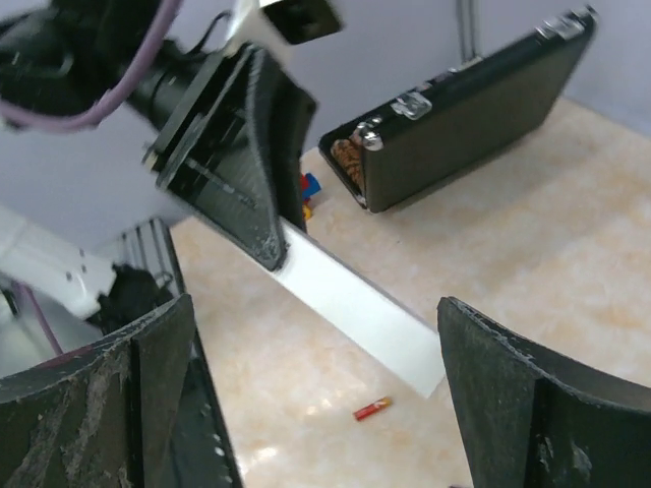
<question>If I drew a straight line from the remote control at column 358, row 305 to the point at column 601, row 173, how long would it be? Report lengths in cm. A rough figure will do.</question>
<answer>56</answer>
<question>How far from the camera would you say the remote control at column 358, row 305 is? Report lengths in cm. A rough figure will do.</question>
<answer>22</answer>
<question>Would the point at column 601, row 173 be farther from the viewpoint than the point at column 311, row 433?</question>
<answer>yes</answer>
